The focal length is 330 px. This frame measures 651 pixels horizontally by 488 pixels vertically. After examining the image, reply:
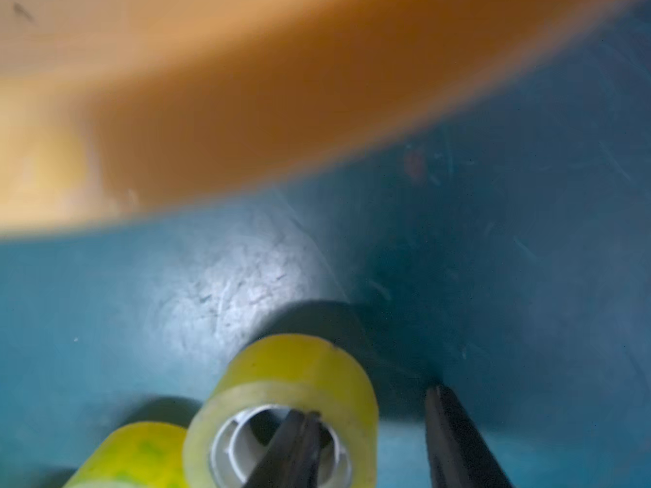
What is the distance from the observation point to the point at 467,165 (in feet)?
0.244

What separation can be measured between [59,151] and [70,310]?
0.041m

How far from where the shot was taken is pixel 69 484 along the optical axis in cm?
9.8

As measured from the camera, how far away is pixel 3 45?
0.080 meters

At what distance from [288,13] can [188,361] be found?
0.089 m

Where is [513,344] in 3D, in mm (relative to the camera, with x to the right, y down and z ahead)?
(52, 26, 85)

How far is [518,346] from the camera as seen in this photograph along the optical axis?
0.085 meters

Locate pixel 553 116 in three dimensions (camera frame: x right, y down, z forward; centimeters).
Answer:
(5.2, -2.7, 6.9)

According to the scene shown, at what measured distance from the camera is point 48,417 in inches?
4.51

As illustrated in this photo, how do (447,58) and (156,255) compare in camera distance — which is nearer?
(447,58)

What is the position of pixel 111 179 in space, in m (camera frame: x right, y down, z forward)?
(-0.053, -0.015, 0.089)

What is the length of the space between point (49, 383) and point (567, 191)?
15.5 centimetres

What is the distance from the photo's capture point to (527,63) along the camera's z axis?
67 mm

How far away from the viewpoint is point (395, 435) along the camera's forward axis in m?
0.098

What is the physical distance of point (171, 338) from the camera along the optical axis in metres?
0.100

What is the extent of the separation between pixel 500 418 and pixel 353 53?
0.101 metres

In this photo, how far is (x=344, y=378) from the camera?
81 millimetres

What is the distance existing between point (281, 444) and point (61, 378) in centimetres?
7.7

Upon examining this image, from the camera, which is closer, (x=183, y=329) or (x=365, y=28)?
(x=365, y=28)

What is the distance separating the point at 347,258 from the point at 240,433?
0.050 metres

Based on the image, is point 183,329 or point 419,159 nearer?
point 419,159
